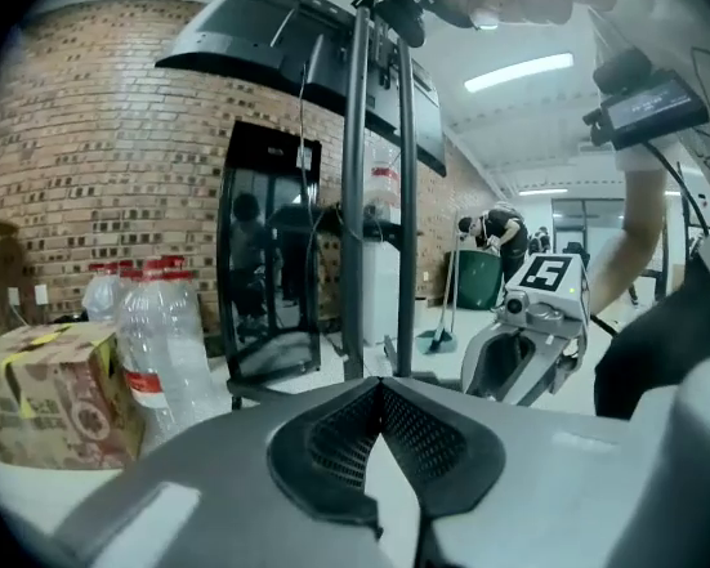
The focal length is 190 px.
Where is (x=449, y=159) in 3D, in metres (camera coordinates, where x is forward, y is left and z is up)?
(2.152, -1.211, 1.677)

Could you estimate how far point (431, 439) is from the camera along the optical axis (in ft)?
0.207

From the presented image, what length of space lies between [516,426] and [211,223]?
1133 mm

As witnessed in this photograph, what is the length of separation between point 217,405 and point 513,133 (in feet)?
14.446

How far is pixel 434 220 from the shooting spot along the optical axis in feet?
6.536

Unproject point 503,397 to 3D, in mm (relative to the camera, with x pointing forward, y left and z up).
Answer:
(140, -141, -111)

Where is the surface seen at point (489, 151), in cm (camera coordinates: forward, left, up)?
(272.7, -242.9, 251.6)

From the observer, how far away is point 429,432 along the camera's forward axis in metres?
0.064

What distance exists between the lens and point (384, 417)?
9.6 centimetres

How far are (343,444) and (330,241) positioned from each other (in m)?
1.243

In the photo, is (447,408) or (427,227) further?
(427,227)

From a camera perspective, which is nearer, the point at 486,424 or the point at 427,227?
the point at 486,424

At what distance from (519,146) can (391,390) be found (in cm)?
439.4

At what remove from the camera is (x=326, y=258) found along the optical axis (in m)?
1.252

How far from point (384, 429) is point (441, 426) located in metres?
0.049

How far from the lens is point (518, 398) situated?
12.8 centimetres

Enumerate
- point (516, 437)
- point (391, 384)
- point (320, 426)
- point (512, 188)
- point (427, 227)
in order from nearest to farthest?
point (516, 437) → point (320, 426) → point (391, 384) → point (427, 227) → point (512, 188)

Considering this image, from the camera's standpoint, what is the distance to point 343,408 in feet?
0.255

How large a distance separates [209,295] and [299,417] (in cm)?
99.4

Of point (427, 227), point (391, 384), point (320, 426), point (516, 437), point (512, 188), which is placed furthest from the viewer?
point (512, 188)

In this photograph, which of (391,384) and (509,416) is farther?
(391,384)

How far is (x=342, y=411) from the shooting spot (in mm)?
77

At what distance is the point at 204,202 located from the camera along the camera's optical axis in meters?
0.800
